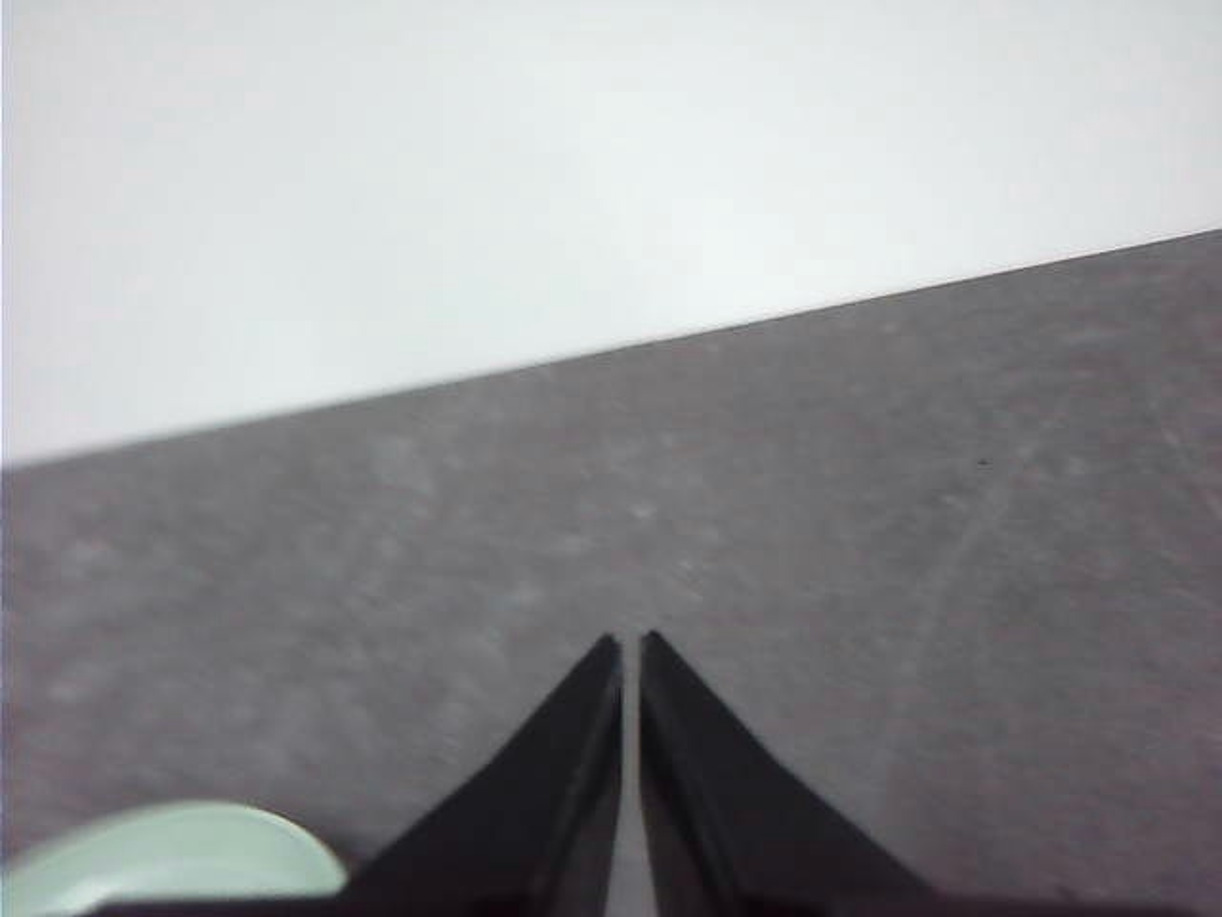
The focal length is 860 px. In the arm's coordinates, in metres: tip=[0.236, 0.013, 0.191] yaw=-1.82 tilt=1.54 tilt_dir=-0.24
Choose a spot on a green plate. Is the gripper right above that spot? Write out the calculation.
Green plate: pixel (170, 856)
Where the gripper would land: below the image
Error right in the image ≈ -0.216 m
Error up in the image ≈ 0.139 m
Image right, in the arm's axes = (cos(yaw), sin(yaw)) = (cos(-1.82), sin(-1.82)) = (-0.247, -0.969)
Image up, in the arm's axes = (-sin(yaw), cos(yaw)) = (0.969, -0.247)
Move = error right * image right + error up * image up = -0.216 * (-0.247, -0.969) + 0.139 * (0.969, -0.247) = (0.188, 0.175) m
Goal = tip + move = (0.236, 0.013) + (0.188, 0.175) = (0.424, 0.188) m
Distance to move = sqrt(0.188^2 + 0.175^2) = 0.257 m
Lined up (within 0.02 m)? 0.257 >= 0.02, so no
